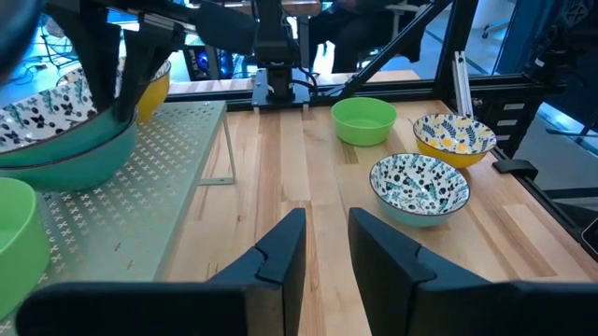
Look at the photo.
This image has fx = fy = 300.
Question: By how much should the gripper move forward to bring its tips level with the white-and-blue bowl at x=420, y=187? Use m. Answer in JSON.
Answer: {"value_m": 0.303}

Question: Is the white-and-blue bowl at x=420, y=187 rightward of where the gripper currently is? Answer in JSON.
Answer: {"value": true}

